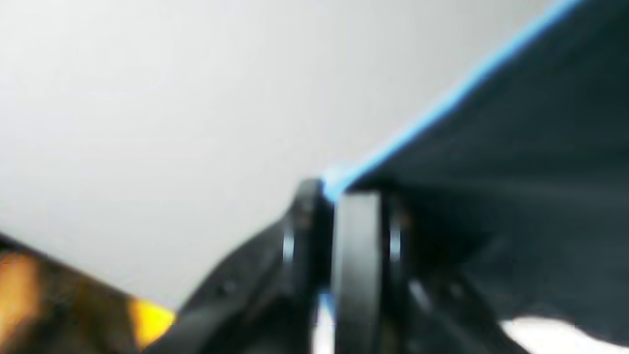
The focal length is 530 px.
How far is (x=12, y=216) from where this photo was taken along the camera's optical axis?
41.4cm

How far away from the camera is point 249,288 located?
3.39 inches

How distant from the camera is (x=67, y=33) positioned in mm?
351

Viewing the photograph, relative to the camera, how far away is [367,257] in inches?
3.81

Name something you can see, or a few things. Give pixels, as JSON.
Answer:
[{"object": "table", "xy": [142, 75]}]

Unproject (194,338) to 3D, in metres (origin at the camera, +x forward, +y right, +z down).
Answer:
(0.074, -0.017, 0.023)

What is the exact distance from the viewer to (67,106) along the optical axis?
0.373 meters

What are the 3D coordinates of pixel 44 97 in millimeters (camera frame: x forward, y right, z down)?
(367, -179, -51)

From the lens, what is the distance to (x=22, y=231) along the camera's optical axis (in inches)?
16.68

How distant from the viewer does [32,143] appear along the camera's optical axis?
1.257ft

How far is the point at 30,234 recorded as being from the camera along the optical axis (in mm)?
427

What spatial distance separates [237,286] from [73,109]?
332 millimetres

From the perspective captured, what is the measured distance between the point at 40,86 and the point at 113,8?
0.074 m
